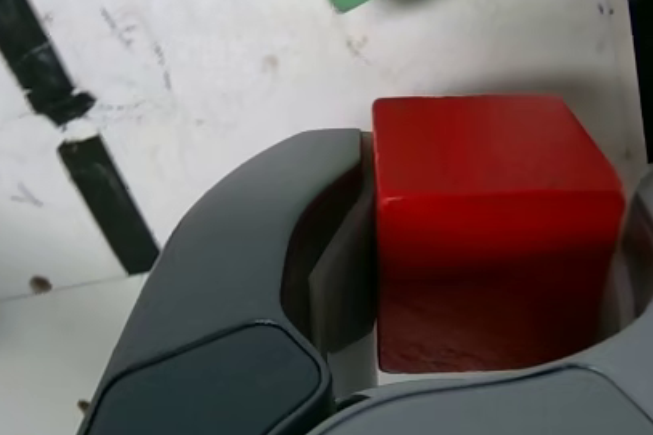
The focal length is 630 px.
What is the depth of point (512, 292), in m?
0.101
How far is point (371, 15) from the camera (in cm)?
18.3
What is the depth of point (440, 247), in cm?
9.7
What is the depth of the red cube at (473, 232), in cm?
9.3
